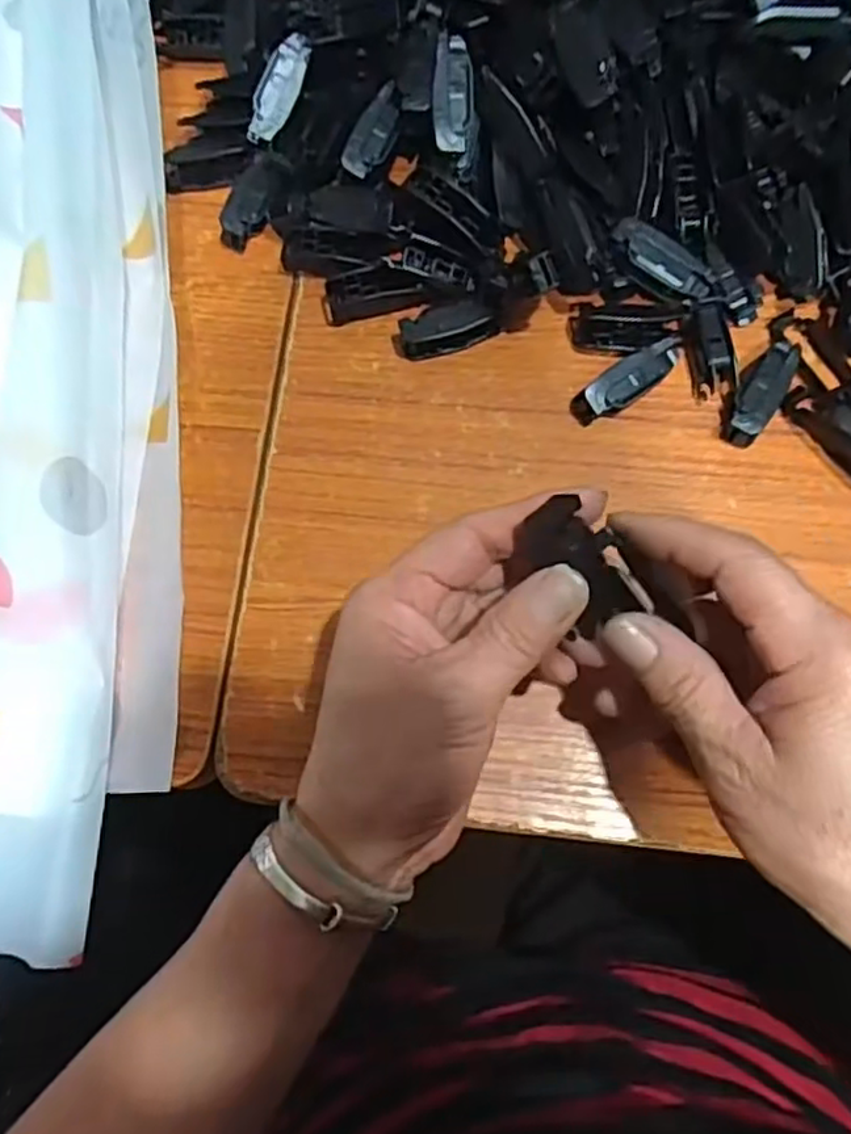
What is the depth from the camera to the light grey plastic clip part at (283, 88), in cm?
37.8
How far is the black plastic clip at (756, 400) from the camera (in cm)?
35.1
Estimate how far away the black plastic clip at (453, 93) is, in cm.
34.3
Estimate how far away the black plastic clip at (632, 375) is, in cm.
35.6
